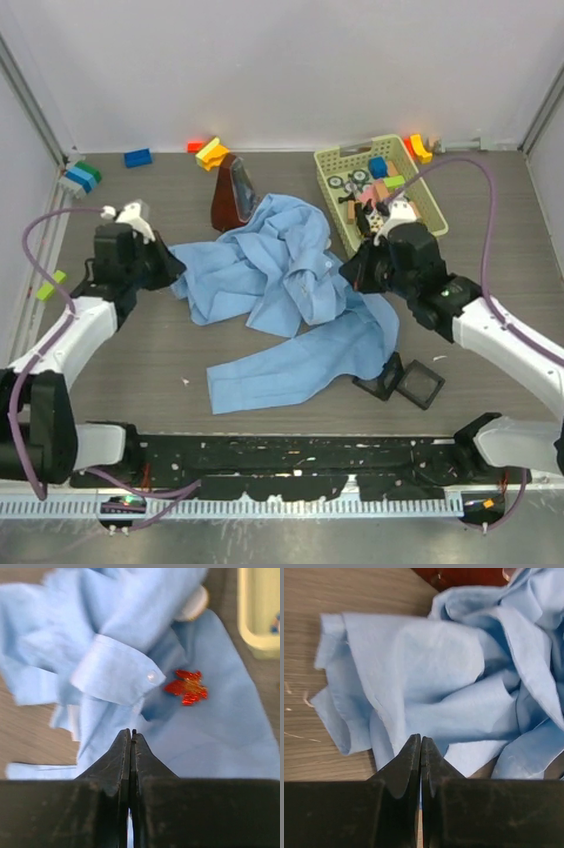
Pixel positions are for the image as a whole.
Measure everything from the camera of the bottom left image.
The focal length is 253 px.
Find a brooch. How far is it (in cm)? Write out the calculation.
Location: (186, 686)
Edge pixels: (176, 676), (204, 699)
Apparent size = √((204 − 176)² + (699 − 676)²) = 36 px
True size ≈ 3.9 cm
Distance = focal length × true size / apparent size = 253 × 3.9 / 36 = 27.4 cm
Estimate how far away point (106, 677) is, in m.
0.224
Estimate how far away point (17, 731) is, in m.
0.405
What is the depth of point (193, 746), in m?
0.270
